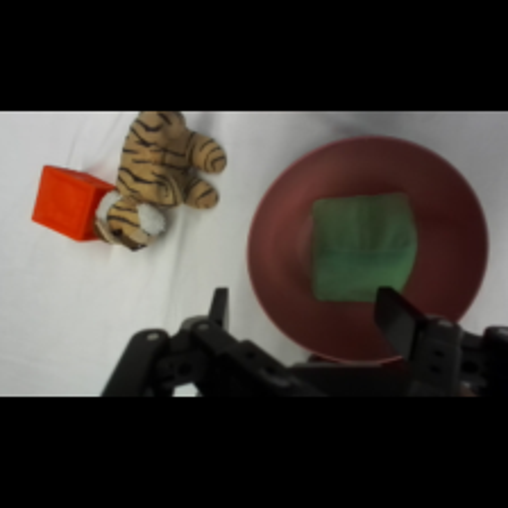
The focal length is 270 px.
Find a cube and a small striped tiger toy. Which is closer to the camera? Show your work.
Cube: pixel (66, 200), depth ≈ 26.1 cm
Small striped tiger toy: pixel (159, 155), depth ≈ 23.4 cm
Compare the depths: 23.4 < 26.1
Closer: small striped tiger toy
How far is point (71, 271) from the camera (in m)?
0.326
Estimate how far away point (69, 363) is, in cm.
34.5
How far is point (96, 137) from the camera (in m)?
0.297
